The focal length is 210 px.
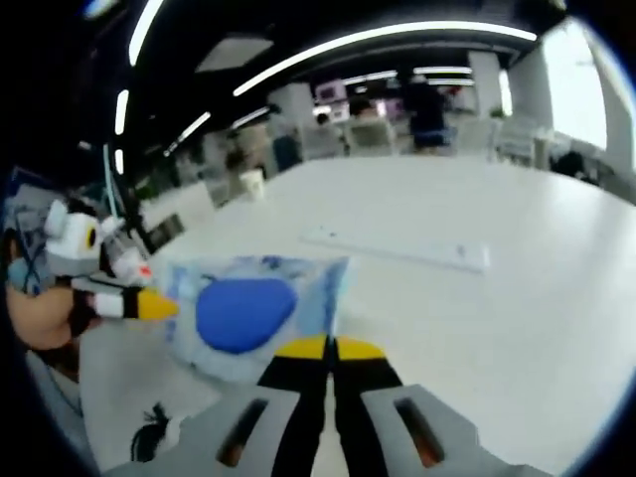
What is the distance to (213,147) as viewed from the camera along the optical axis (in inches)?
164.35

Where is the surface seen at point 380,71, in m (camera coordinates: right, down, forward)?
(1.261, -4.156, 3.743)

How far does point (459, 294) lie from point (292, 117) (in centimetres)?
561.2

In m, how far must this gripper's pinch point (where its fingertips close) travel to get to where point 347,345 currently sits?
0.030

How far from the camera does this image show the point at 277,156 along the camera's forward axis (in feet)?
10.775

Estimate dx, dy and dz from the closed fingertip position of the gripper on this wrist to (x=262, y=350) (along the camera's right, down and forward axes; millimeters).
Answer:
(-59, 24, 7)

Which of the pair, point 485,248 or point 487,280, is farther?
point 485,248

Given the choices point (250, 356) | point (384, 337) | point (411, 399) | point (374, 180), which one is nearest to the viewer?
point (411, 399)

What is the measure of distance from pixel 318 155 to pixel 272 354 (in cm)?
285.0

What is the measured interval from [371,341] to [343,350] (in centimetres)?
9.6

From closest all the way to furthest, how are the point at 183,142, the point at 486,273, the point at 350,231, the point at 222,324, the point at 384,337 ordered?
the point at 222,324, the point at 384,337, the point at 486,273, the point at 350,231, the point at 183,142

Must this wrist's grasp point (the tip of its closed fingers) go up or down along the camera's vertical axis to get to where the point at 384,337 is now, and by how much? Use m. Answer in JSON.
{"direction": "down", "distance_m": 0.032}

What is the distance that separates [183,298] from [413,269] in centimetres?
26.7

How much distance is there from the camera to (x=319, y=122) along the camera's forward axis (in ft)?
9.033

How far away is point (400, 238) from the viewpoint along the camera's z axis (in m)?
0.300

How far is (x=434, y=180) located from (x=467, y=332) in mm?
422

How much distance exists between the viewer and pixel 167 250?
0.483 meters

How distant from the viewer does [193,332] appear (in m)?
0.159

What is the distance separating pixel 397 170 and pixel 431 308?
1.660 feet

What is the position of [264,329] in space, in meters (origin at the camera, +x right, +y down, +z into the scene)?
(-0.047, 0.065, 0.143)

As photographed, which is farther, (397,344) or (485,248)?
(485,248)

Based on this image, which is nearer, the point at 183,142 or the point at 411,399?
the point at 411,399

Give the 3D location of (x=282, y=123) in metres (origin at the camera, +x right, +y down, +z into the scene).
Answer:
(-0.735, -1.928, 2.982)

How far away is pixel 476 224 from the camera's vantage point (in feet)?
0.928

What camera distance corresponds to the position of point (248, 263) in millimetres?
210

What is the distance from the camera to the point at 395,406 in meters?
0.052

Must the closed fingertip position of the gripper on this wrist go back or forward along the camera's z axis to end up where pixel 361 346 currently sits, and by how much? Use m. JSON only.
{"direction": "back", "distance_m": 0.032}
